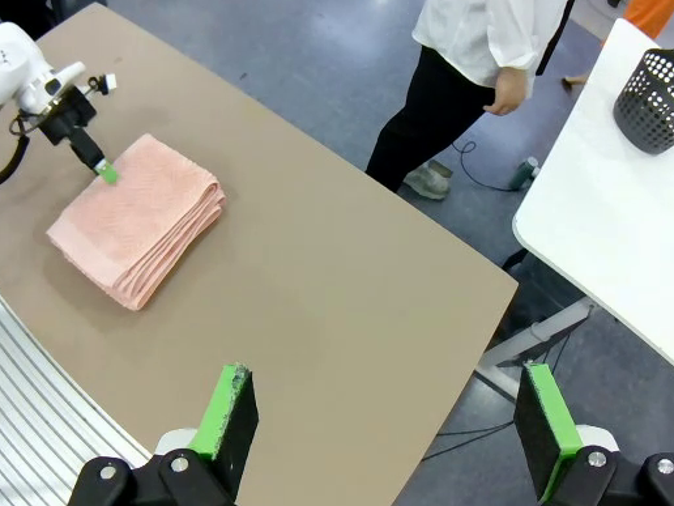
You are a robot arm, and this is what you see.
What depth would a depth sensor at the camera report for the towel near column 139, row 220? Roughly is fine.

~69 centimeters

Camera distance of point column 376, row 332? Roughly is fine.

~74 centimeters

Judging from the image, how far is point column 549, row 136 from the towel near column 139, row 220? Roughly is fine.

~213 centimeters

